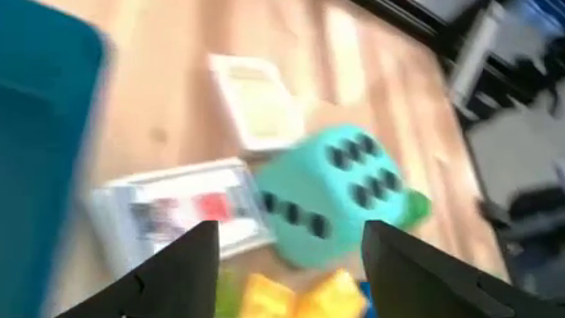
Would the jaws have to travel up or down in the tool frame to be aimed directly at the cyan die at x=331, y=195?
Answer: down
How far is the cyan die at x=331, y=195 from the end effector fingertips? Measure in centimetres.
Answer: 15.3
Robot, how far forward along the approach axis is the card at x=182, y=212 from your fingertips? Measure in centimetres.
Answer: 14.1
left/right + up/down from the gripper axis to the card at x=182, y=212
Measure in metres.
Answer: 0.059 to the left, 0.061 down
